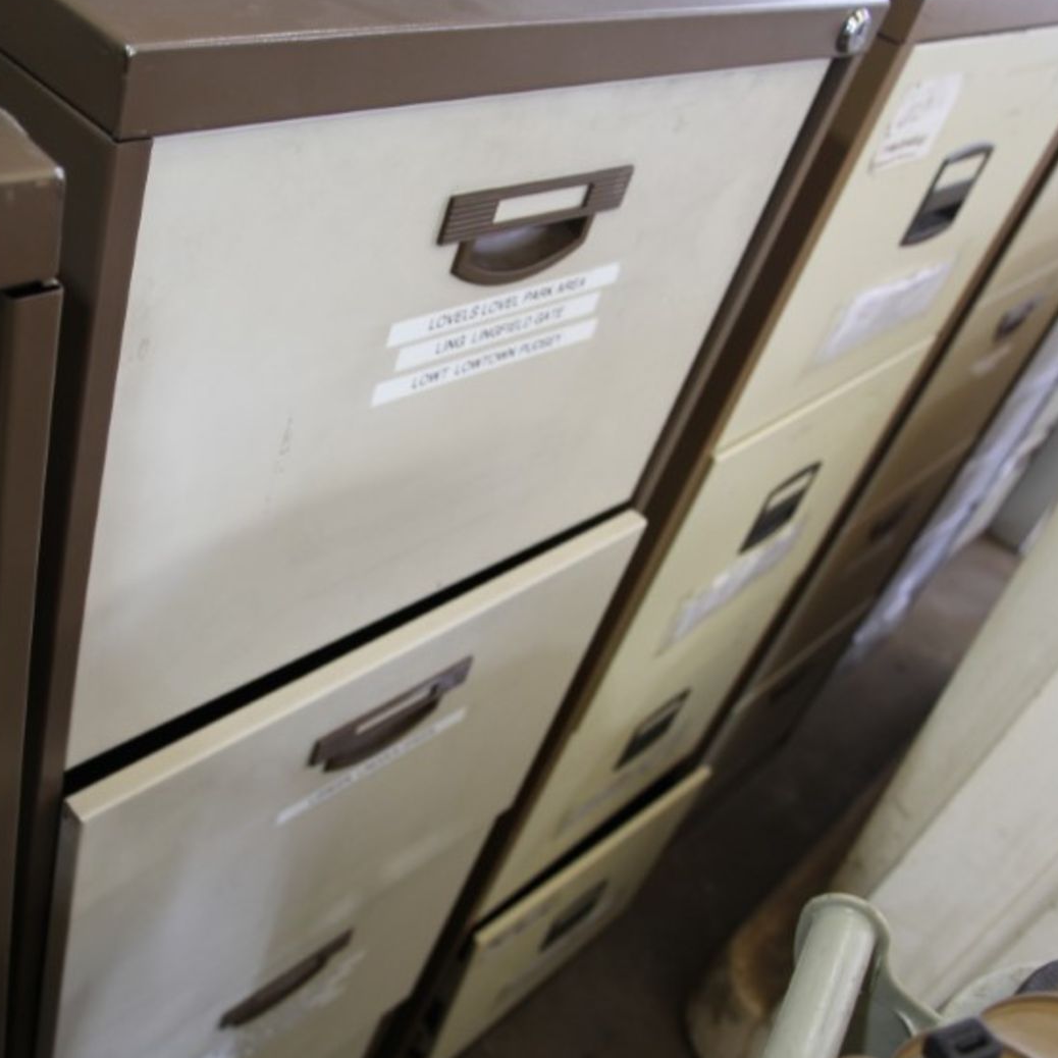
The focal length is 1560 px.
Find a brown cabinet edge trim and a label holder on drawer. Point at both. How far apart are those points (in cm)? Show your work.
Brown cabinet edge trim: at (670, 478), depth ≈ 131.4 cm
Label holder on drawer: at (531, 229), depth ≈ 90.1 cm
Difference in the image plane ≈ 19.0 cm
Depth difference = 131.4 - 90.1 = 41.3 cm
Straight-line distance = √(difference in the image plane² + depth difference²) = √(19.0² + 41.3²) = 45.5 cm
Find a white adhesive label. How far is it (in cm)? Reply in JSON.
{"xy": [499, 306], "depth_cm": 90.7}
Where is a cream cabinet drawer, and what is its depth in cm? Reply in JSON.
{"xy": [399, 362], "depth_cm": 87.3}
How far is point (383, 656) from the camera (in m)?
1.050
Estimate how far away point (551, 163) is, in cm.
85.0
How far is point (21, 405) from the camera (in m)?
0.682
